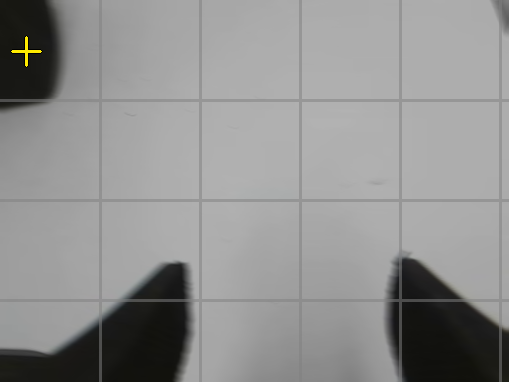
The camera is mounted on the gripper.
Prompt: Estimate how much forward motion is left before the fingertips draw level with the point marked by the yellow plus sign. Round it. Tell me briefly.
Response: 0.31 m forward.

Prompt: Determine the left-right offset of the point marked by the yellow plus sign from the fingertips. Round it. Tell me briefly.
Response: 0.22 m left, roughly.

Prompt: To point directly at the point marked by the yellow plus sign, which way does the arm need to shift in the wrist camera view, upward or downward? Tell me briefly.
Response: Up, in the camera frame.

